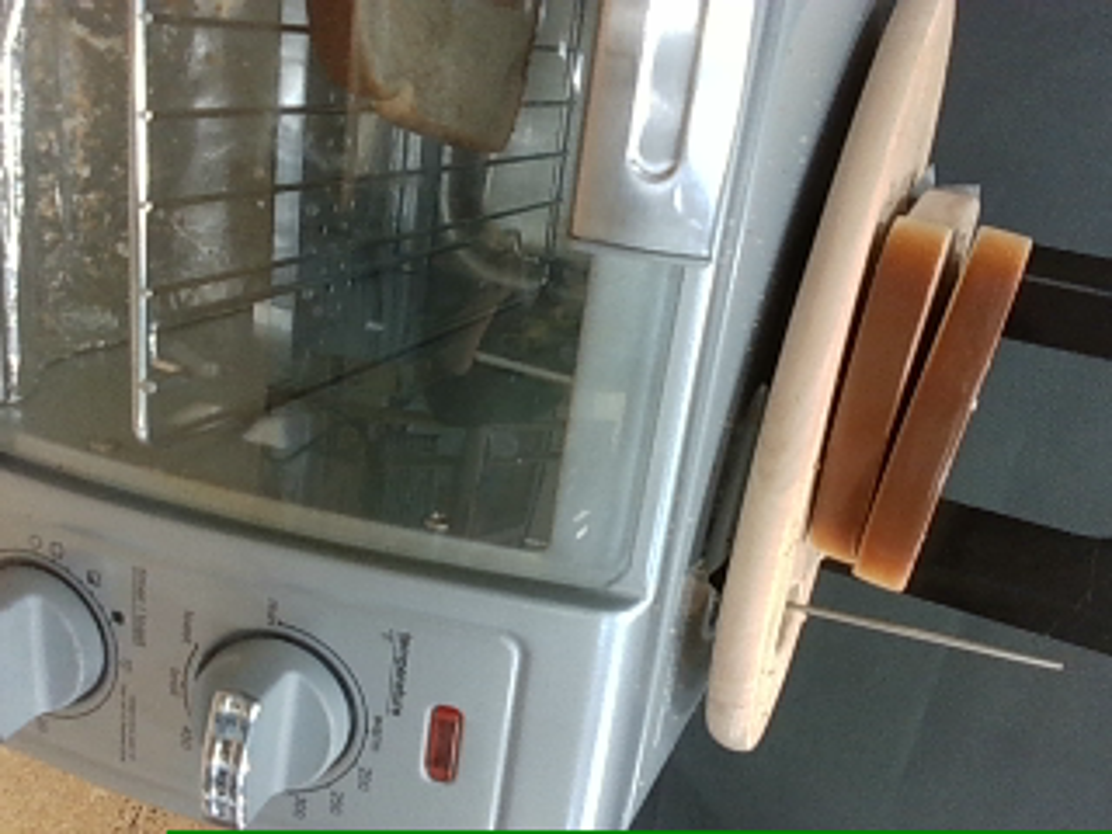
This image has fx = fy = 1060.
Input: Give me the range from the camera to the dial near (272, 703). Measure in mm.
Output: Roughly 218 mm.
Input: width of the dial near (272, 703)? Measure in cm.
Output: Roughly 3.1 cm.
